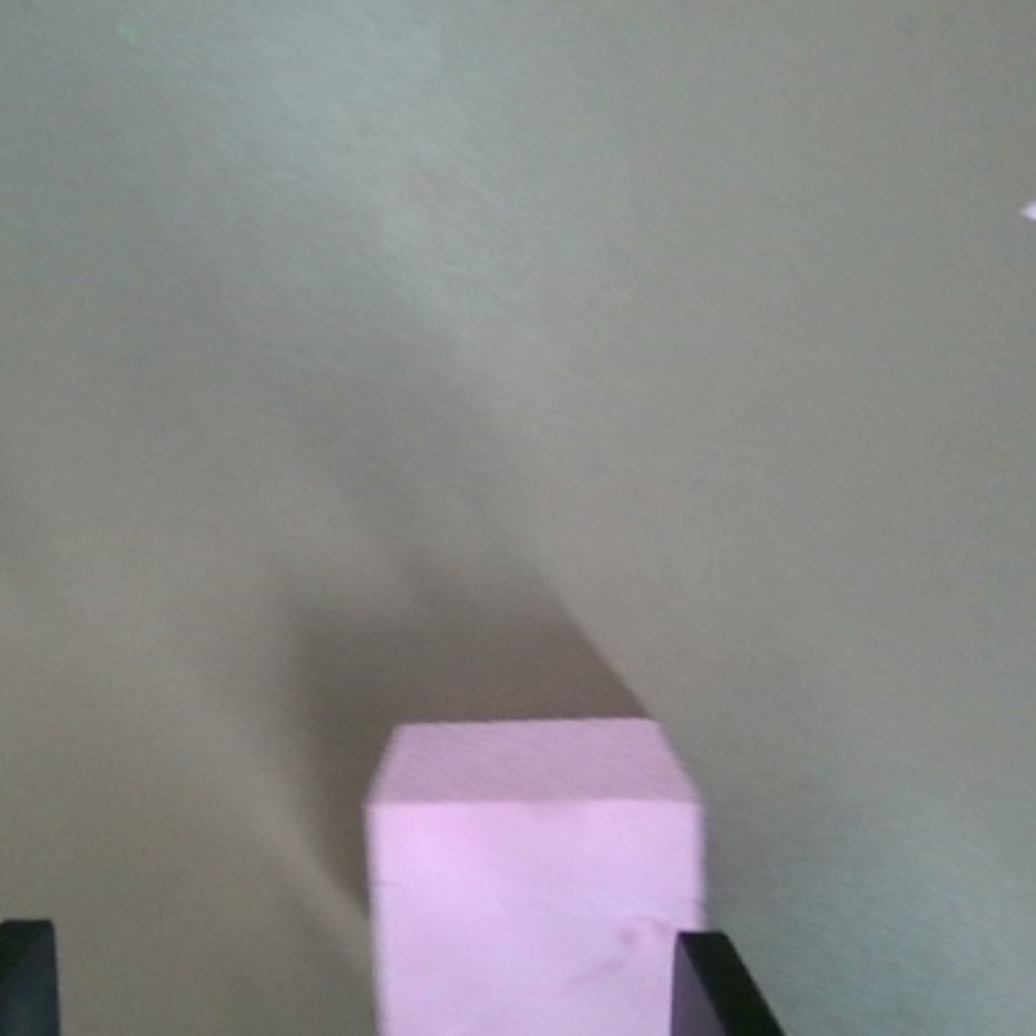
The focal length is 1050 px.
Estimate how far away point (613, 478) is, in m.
0.239
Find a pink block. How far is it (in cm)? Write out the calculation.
Location: (535, 845)
Edge pixels: (373, 921), (700, 921)
Span in pixels = 700 - 373 = 327 px
Physical span: about 5.9 cm
Distance = focal length * physical span / span in pixels = 1050 * 5.9 / 327 = 18.9 cm
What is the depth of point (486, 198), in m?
0.233
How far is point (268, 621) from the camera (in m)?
0.249
